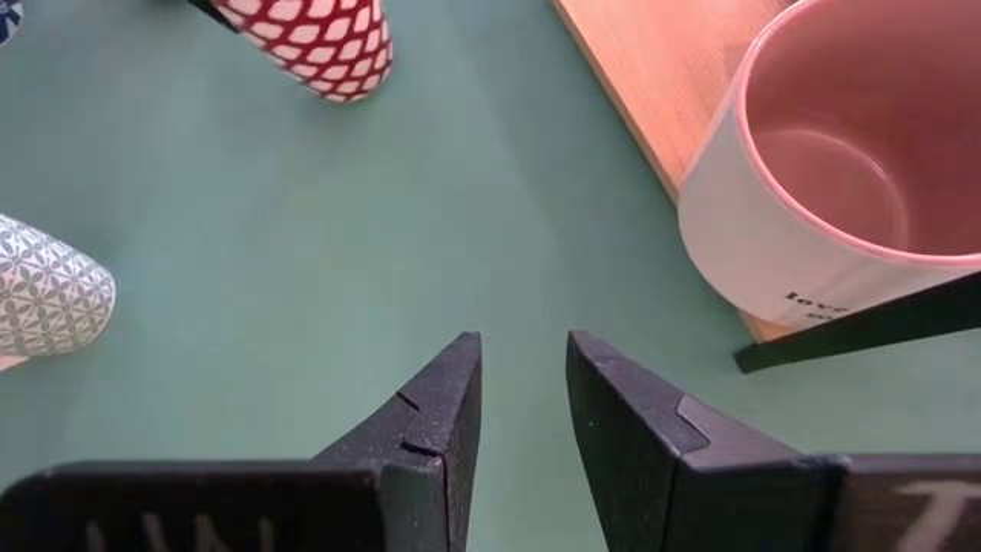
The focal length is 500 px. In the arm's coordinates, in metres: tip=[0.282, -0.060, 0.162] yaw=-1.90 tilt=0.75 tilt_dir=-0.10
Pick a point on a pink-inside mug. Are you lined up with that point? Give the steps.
Pink-inside mug: at (859, 169)
Where the gripper would land if lowered vertically: (575, 421)
Offset right in the image: about 0.131 m
Offset up in the image: about 0.098 m
Image right, in the arm's axes = (cos(yaw), sin(yaw)) = (cos(-1.90), sin(-1.90)) = (-0.323, -0.946)
Image up, in the arm's axes = (-sin(yaw), cos(yaw)) = (0.946, -0.323)
Move = offset right * image right + offset up * image up = 0.131 * (-0.323, -0.946) + 0.098 * (0.946, -0.323) = (0.050, -0.156) m
New position = tip + move = (0.282, -0.060) + (0.050, -0.156) = (0.332, -0.216) m
Length of the move = sqrt(0.050^2 + (-0.156)^2) = 0.164 m
Lined up (within 0.02 m)? 0.164 >= 0.02, so no
